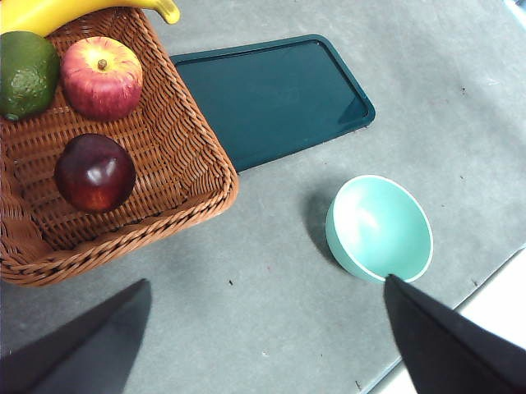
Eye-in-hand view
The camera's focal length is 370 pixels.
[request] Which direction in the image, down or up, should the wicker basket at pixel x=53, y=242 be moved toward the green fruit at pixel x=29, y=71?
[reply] up
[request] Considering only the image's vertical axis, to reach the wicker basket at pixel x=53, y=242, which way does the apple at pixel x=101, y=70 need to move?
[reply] down
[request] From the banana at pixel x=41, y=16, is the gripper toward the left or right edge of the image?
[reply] right
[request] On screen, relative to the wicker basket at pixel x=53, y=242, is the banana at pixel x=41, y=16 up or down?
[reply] up
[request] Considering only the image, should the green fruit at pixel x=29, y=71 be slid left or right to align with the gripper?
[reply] right
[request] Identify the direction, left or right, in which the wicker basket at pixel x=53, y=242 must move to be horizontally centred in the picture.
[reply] right
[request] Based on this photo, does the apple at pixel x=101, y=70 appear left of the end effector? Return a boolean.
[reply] true
